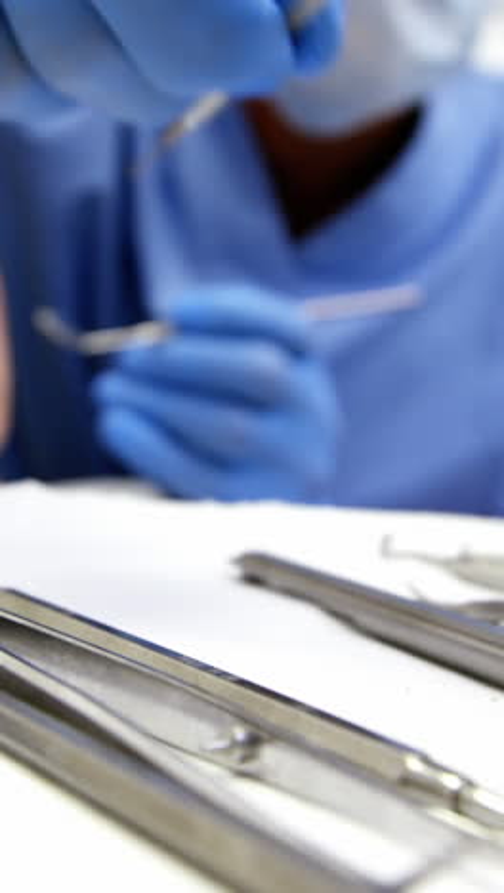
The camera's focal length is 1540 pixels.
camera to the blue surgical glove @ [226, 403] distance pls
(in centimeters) 59.5 centimeters
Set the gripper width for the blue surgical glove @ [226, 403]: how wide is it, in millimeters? 95 millimeters
